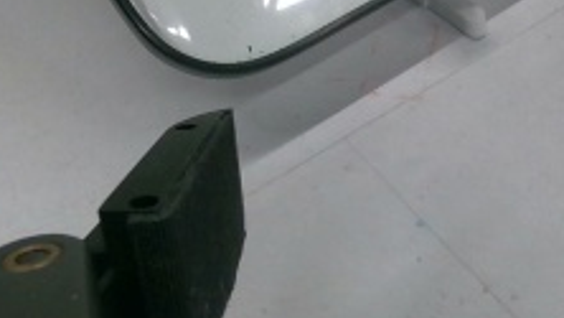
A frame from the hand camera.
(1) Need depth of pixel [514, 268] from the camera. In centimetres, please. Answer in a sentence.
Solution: Pixel [514, 268] sits about 15.4 centimetres away.
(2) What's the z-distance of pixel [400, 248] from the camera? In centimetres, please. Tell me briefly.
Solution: Approximately 16.4 centimetres.
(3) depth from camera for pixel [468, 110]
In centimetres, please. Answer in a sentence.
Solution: It's roughly 19.2 centimetres from the lens.
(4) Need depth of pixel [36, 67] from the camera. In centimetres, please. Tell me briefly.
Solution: 23.9 centimetres from the camera.
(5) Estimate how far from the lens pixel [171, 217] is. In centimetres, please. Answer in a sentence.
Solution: The depth is 7.9 centimetres.
